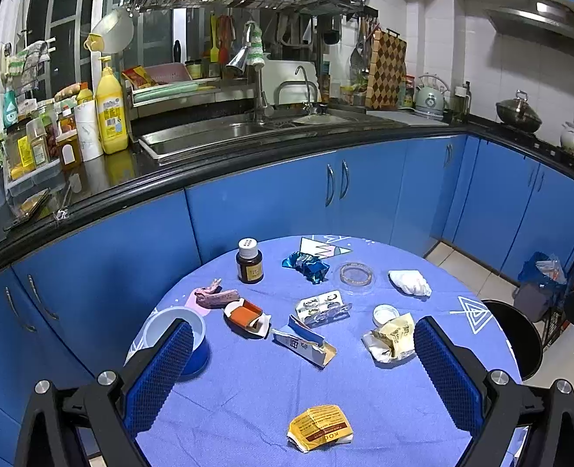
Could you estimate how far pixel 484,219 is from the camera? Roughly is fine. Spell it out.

One hundred twenty-five centimetres

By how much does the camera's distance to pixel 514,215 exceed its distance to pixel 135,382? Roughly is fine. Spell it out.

One hundred one centimetres

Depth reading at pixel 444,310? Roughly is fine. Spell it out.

Thirty-eight centimetres

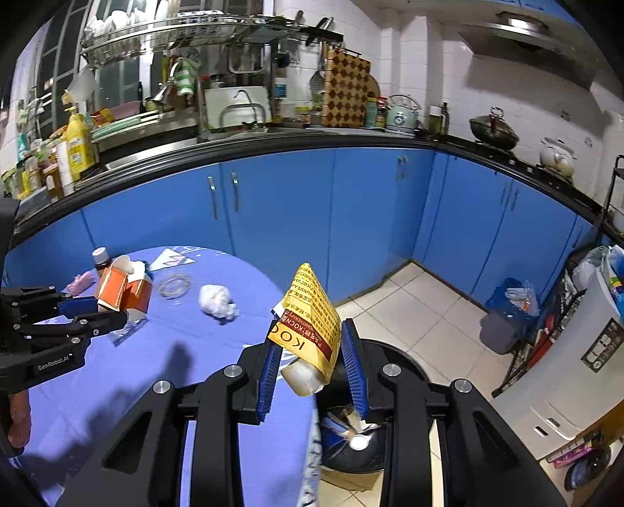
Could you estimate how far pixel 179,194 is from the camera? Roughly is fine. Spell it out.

Forty-nine centimetres

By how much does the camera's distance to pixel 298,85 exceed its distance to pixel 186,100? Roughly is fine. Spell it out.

Twenty-six centimetres

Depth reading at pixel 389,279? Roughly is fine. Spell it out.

One hundred thirty-five centimetres

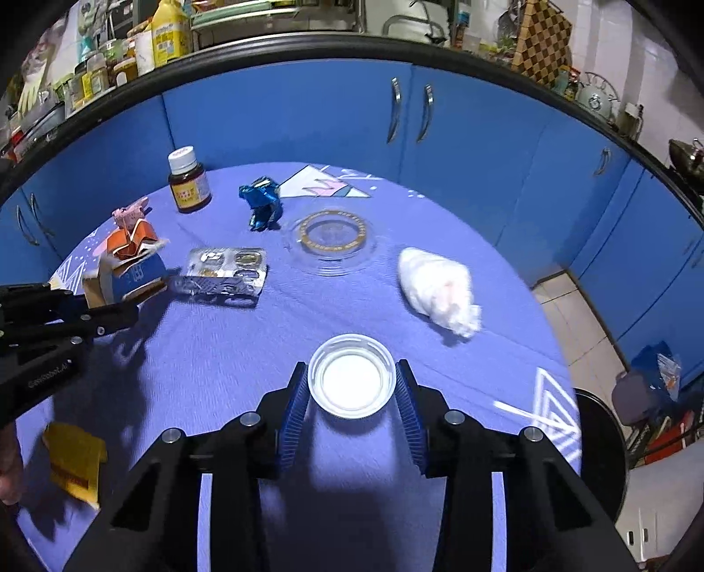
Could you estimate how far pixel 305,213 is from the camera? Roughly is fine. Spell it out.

Twenty-five centimetres

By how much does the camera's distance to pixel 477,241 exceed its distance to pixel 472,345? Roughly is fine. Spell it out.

Seven centimetres

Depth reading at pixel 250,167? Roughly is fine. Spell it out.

Thirty-two centimetres

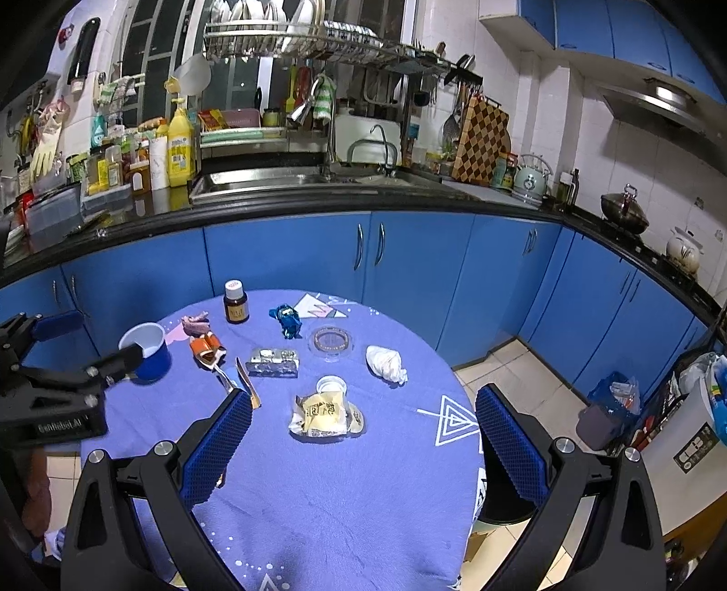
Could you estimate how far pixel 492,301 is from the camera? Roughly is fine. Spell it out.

One hundred eight centimetres

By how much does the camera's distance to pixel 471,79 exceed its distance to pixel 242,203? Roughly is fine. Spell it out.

Forty-nine centimetres

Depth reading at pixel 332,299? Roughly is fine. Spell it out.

Fifty-six centimetres

